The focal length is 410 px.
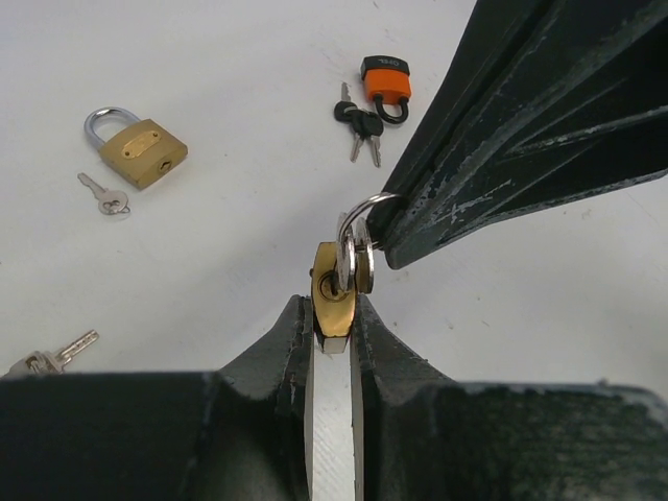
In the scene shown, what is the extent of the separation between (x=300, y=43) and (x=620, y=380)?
0.415 metres

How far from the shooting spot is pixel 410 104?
40.5 cm

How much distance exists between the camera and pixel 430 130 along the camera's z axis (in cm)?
9.0

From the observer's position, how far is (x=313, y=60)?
0.406 metres

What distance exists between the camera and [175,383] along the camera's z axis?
0.034m

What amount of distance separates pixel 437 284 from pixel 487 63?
247 mm

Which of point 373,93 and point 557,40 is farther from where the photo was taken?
point 373,93

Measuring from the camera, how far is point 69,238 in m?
0.270

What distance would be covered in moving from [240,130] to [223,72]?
0.234 ft

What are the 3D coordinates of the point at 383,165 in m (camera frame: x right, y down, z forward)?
(0.043, -0.078, 0.359)

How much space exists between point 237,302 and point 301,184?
112mm

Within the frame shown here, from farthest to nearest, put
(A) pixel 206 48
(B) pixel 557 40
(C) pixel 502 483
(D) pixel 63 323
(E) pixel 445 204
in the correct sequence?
(A) pixel 206 48 > (D) pixel 63 323 > (E) pixel 445 204 > (B) pixel 557 40 > (C) pixel 502 483

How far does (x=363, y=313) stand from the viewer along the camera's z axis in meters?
0.120

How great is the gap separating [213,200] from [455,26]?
0.380 meters

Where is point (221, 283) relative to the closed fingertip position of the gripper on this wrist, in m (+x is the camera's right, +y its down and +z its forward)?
(-0.077, 0.001, 0.129)

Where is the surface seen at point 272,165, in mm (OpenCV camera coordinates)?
(-50, -73, 333)

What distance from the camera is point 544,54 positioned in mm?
74

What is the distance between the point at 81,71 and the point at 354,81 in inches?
9.45

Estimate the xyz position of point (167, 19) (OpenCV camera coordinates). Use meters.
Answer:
(-0.161, -0.226, 0.389)

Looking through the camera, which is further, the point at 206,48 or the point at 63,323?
the point at 206,48

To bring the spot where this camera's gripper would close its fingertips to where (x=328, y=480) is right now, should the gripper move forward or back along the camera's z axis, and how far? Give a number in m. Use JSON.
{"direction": "forward", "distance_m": 0.087}

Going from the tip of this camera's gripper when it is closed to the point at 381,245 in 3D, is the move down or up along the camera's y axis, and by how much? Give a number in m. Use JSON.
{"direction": "up", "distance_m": 0.020}

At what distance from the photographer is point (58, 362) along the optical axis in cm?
23.2

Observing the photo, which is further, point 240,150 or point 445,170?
point 240,150

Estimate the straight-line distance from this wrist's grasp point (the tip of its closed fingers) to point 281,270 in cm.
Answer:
14.7

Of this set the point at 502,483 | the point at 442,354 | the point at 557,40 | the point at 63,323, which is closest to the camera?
the point at 502,483

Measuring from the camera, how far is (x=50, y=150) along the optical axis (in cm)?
29.7
